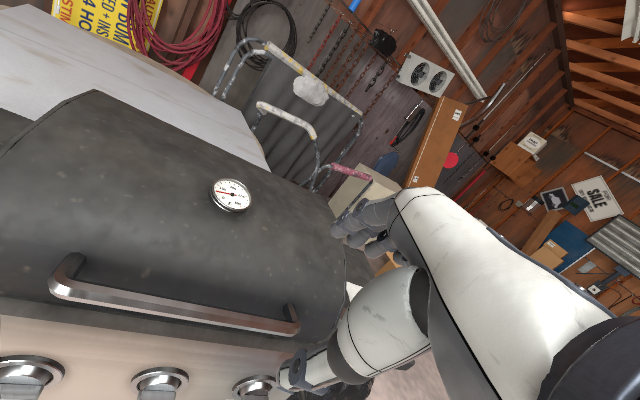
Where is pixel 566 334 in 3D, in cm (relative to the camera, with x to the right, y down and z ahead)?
(5.3, 2.9, 5.9)

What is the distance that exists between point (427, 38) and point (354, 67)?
944 millimetres

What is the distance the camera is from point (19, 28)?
3.474ft

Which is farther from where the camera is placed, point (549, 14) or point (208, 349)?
point (549, 14)

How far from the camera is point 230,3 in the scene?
75.95 inches

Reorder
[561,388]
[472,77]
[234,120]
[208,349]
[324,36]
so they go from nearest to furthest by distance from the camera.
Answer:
1. [561,388]
2. [208,349]
3. [234,120]
4. [324,36]
5. [472,77]

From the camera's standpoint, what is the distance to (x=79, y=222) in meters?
0.336

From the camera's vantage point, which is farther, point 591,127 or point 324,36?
point 591,127

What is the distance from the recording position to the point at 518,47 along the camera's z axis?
359.6 cm

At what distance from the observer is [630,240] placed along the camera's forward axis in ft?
13.742

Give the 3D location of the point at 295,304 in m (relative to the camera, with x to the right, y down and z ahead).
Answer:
(-0.042, 0.181, 0.481)

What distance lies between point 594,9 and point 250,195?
497.1 centimetres

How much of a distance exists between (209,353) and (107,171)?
1.007 feet

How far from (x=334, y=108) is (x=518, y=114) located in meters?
4.078

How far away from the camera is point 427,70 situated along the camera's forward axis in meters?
2.936

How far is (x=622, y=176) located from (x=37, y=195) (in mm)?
7043

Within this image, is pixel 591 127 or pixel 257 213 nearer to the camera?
pixel 257 213

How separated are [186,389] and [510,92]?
5223mm

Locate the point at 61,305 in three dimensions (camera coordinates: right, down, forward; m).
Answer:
(-0.330, 0.135, 0.354)

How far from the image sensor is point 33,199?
318 mm

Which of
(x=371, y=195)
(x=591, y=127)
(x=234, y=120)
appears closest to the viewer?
(x=234, y=120)

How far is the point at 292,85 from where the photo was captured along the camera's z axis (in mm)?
1969

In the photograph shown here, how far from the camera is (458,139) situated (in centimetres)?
420.6
